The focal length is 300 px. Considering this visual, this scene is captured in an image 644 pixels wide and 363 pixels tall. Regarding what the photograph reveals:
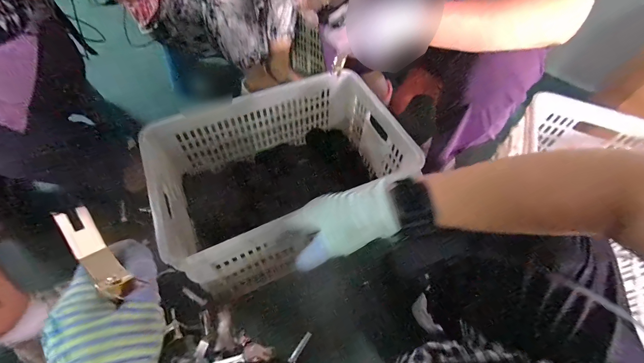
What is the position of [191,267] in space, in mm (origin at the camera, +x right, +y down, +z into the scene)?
(-219, 145, 499)

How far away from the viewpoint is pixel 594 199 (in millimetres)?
250

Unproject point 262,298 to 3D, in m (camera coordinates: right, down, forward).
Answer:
(-0.135, 0.268, 0.681)

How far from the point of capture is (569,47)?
124.1 cm

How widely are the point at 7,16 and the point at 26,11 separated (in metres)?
0.052

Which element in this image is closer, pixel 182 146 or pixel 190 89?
pixel 182 146

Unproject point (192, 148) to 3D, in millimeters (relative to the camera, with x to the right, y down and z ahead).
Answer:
(-331, -84, 760)

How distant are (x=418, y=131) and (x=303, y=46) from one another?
0.560 meters

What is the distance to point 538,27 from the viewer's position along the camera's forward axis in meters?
0.595

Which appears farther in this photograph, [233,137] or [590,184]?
[233,137]

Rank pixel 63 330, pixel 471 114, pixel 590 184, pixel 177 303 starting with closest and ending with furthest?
pixel 63 330 → pixel 590 184 → pixel 471 114 → pixel 177 303

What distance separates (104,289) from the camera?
22.4 centimetres

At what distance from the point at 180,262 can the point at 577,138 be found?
3.382ft

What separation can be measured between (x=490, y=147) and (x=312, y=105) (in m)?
0.551

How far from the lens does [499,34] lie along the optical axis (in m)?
0.679

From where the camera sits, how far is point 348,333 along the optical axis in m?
0.653

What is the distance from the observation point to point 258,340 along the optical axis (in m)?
0.650

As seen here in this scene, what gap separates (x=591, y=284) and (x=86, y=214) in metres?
0.490

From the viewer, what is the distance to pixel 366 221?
0.293 m

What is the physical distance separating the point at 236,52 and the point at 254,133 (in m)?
0.257

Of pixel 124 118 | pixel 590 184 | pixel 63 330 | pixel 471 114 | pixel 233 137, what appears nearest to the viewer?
pixel 63 330

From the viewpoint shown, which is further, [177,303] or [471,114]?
[177,303]

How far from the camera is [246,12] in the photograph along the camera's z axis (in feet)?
2.481
